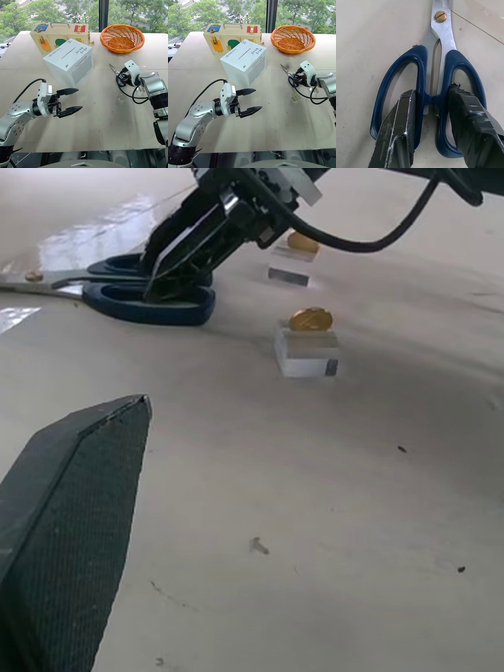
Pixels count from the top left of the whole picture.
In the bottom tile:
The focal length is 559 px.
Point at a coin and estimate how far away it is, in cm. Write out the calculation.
Pixel: (310, 319)
Edges: (289, 320), (332, 320)
Span in pixels = 332 - 289 = 43 px
Physical span ≈ 2.2 cm
Distance from the camera = focal length × physical span / span in pixels = 559 × 2.2 / 43 = 28.6 cm
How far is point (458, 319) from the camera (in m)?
0.366
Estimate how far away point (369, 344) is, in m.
0.323
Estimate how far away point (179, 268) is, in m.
0.307
